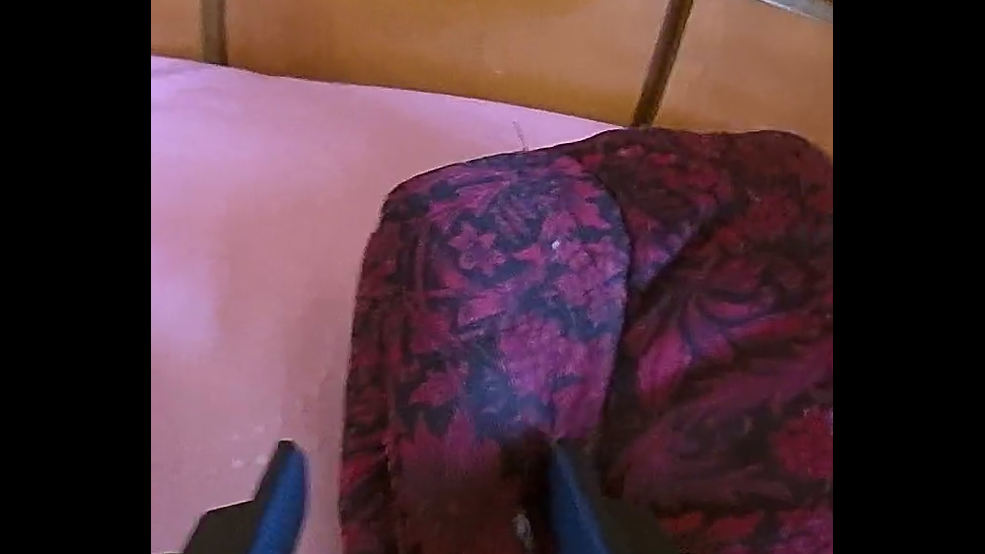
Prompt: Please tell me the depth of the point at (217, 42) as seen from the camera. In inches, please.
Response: It's roughly 16.5 inches from the lens.

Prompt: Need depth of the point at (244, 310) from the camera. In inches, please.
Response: The point at (244, 310) sits about 9.8 inches away.

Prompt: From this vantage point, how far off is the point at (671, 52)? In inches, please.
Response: The point at (671, 52) sits about 17.1 inches away.

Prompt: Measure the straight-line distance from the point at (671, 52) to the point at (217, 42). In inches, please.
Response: It comes to 14.0 inches.

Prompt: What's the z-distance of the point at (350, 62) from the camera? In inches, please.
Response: Roughly 17.3 inches from the viewpoint.

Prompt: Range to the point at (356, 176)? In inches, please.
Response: It's 13.4 inches away.

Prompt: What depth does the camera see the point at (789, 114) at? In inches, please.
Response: The point at (789, 114) sits about 18.2 inches away.

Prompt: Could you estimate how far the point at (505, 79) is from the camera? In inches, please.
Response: About 17.8 inches from the camera.

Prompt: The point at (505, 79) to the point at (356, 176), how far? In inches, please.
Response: Roughly 6.7 inches.

